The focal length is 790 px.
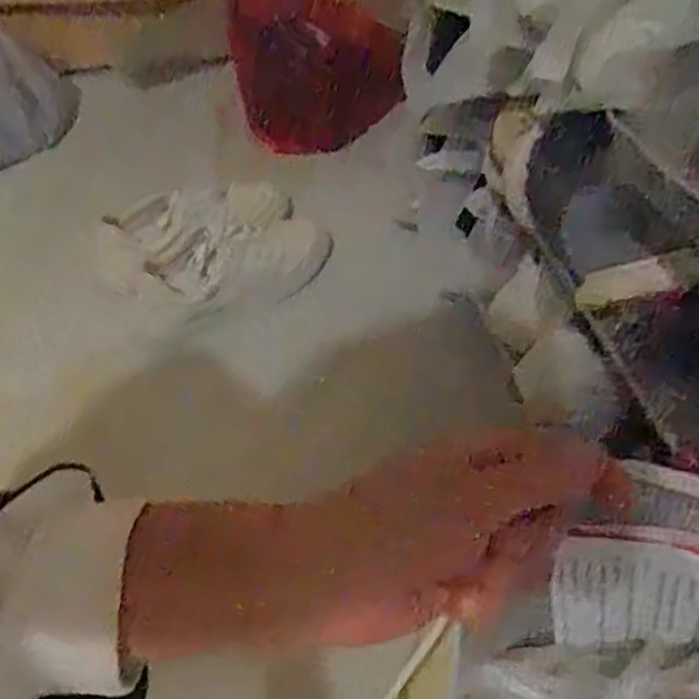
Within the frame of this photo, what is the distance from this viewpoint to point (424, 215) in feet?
3.050

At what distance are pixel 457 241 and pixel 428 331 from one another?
182 millimetres

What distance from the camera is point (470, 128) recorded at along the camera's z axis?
77.2 centimetres

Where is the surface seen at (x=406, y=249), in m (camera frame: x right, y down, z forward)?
(0.069, -0.122, 0.991)

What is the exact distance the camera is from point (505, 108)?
0.704 m

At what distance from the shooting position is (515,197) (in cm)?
80.1

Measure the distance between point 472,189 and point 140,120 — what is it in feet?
2.038

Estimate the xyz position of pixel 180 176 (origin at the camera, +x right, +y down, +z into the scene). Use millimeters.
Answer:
(-254, -258, 1194)

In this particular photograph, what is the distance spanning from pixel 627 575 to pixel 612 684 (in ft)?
0.253

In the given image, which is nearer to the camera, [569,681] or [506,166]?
[569,681]

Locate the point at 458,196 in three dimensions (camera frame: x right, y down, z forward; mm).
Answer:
(116, -163, 872)

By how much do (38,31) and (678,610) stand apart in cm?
115.9

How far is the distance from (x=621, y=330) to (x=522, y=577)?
211mm

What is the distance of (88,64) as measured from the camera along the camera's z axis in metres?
1.227

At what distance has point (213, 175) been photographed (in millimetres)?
1191

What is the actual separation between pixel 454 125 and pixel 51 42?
74.8 centimetres

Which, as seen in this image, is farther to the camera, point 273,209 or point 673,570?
point 273,209

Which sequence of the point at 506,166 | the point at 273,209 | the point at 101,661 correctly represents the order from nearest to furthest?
the point at 101,661
the point at 506,166
the point at 273,209

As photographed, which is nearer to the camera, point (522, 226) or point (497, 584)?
point (497, 584)

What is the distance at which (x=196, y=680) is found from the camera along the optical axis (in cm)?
70.2

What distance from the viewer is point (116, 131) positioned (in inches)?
48.70

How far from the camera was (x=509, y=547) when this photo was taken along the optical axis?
23.70 inches

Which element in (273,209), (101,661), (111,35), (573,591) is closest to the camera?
(101,661)
